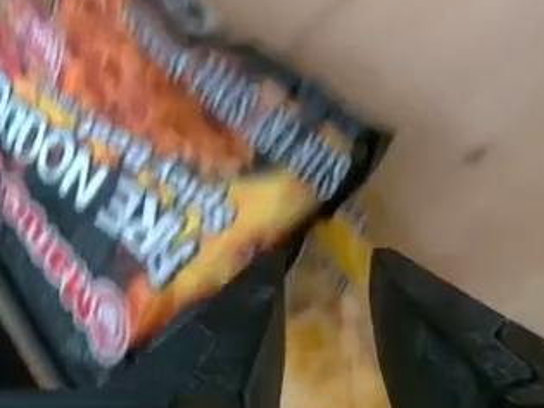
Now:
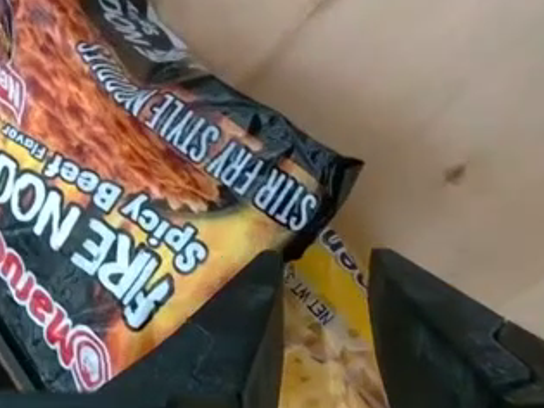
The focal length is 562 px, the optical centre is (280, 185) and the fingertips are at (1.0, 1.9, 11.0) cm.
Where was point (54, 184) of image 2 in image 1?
[85, 142]
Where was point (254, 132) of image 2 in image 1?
[293, 97]
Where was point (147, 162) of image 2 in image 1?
[183, 123]
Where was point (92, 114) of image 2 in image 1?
[130, 75]
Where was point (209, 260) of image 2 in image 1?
[238, 221]
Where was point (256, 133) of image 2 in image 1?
[294, 99]
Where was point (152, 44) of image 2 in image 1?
[190, 13]
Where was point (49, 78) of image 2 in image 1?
[89, 38]
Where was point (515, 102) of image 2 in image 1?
[535, 92]
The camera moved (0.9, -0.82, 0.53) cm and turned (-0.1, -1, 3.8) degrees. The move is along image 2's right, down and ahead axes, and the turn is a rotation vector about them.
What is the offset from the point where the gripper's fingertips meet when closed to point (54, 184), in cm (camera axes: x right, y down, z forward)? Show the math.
Same point in image 1: (85, 142)
Lens distortion: small
With the camera's turn undone = (85, 142) rotated by (0.1, 1, -3.8) degrees = (93, 154)
Disparity in x = 93 - 54 = 39 px
Pixels from centre = 93 - 280 = -187 px
Depth = (focal length * move right - pixels from centre * move ahead) / disparity = (562 * 0.9 - (-187) * 0.53) / 39 = (505.8 - (-99.11)) / 39 = 604.91 / 39 = 15.5 cm
Right of the camera = (x - centre x) * depth / focal length = (54 - 280) * 15.5 / 562 = -6.2 cm
Down from the camera = (y - centre y) * depth / focal length = (184 - 185) * 15.5 / 562 = 0.0 cm
Offset = (right, down, depth) - fingertips = (-6.2, 0.0, 15.5) - (1.0, 1.9, 11.0) = (-7.2, -1.9, 4.5) cm
Between the fingers? no
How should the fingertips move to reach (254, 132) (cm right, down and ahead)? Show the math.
Same point in image 1: (293, 97)
Lens distortion: small
With the camera's turn undone = (293, 97) rotated by (0.1, 1, -3.8) degrees = (297, 95)
Disparity in x = 297 - 254 = 43 px
Pixels from centre = 297 - 280 = 17 px
Depth = (focal length * move right - pixels from centre * move ahead) / disparity = (562 * 0.9 - 17 * 0.53) / 43 = (505.8 - 9.01) / 43 = 496.79 / 43 = 11.6 cm
Right of the camera = (x - centre x) * depth / focal length = (254 - 280) * 11.6 / 562 = -0.5 cm
Down from the camera = (y - centre y) * depth / focal length = (132 - 185) * 11.6 / 562 = -1.1 cm
Offset = (right, down, depth) - fingertips = (-0.5, -1.1, 11.6) - (1.0, 1.9, 11.0) = (-1.5, -3.0, 0.6) cm
Between the fingers? no
